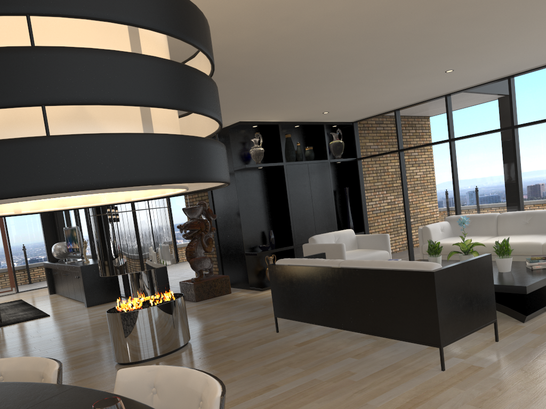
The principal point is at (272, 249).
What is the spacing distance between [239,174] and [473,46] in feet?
13.2

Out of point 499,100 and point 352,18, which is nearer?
point 352,18

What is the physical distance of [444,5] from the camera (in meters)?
3.65

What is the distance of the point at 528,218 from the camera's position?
6.37 m

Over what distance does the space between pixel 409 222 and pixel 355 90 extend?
2943 millimetres

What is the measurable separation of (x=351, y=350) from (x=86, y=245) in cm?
619

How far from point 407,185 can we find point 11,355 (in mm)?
6515

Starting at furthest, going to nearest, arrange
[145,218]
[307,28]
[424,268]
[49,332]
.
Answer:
1. [49,332]
2. [145,218]
3. [307,28]
4. [424,268]

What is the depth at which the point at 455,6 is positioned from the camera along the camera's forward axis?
371 centimetres

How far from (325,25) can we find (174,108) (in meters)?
3.56

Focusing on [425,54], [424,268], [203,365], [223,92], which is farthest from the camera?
[223,92]

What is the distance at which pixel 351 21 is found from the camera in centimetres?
373

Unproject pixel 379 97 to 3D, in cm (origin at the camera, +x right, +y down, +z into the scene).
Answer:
(157, -224, 690)

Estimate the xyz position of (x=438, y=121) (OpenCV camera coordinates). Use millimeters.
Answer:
(2662, -2065, 7591)

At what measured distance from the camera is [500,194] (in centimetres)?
698

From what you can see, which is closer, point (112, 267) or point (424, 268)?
point (424, 268)

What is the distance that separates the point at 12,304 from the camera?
9711 mm

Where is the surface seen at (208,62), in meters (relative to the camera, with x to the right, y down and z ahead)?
(-0.11, -0.33, 0.83)

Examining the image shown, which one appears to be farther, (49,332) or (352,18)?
(49,332)

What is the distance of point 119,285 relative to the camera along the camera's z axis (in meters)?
8.58

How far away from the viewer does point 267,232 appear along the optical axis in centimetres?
815

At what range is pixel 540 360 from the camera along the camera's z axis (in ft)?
11.3

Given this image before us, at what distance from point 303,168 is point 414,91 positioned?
2.22 m
